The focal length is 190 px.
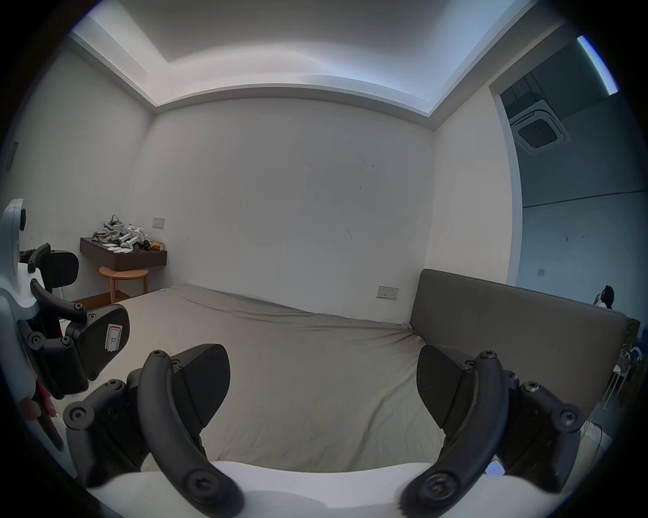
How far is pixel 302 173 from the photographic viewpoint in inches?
55.89

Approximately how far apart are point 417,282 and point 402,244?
0.349 meters

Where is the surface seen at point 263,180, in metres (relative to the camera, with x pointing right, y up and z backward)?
(-0.487, 0.632, -1.414)

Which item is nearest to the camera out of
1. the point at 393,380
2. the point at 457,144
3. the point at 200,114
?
the point at 393,380

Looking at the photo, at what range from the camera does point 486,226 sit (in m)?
0.831

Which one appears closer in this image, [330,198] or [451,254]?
[451,254]

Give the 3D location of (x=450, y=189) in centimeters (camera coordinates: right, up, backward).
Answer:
(97.0, 53.6, -120.4)

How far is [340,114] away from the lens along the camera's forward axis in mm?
1398

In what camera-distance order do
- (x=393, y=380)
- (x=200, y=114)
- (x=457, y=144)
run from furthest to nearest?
(x=200, y=114) → (x=457, y=144) → (x=393, y=380)

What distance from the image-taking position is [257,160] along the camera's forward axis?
1.402 m

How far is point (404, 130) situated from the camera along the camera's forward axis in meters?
1.418

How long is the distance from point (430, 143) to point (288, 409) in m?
2.168

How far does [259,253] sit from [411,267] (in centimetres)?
123.7

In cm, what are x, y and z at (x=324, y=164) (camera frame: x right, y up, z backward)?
(0.3, 76.7, -142.0)

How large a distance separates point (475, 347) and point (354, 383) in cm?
63.3

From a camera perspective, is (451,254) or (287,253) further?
(287,253)

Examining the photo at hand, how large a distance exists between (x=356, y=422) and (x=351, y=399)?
113mm

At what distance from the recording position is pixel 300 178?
1.422 metres

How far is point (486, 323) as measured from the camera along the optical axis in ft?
2.172

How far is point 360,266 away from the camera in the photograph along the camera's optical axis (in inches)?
57.85

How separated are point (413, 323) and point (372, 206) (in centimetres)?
99.8

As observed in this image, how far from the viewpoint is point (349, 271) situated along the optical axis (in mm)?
1469
